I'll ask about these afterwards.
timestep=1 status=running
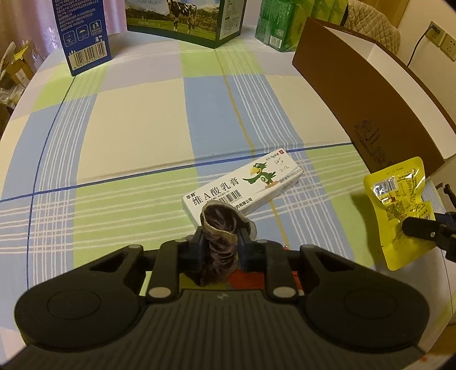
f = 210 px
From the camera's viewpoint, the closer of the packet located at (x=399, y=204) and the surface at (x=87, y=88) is the packet located at (x=399, y=204).
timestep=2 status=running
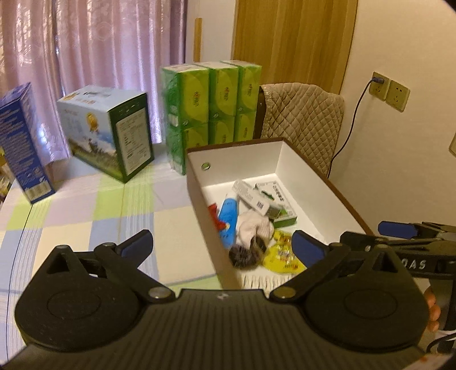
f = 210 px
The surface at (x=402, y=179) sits 573 millimeters from the camera.
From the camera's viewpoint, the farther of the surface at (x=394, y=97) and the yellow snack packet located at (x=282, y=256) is the surface at (x=394, y=97).
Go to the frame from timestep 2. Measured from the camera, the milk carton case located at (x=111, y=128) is 402 millimeters away.
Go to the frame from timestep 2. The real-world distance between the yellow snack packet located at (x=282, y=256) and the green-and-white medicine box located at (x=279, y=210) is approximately 91 millimeters.
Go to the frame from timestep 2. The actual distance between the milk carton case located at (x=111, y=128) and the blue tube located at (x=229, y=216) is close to 316 millimeters.
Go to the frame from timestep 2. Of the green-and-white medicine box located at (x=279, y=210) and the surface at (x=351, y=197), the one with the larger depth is the surface at (x=351, y=197).
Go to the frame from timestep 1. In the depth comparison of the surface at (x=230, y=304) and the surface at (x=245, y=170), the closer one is the surface at (x=230, y=304).
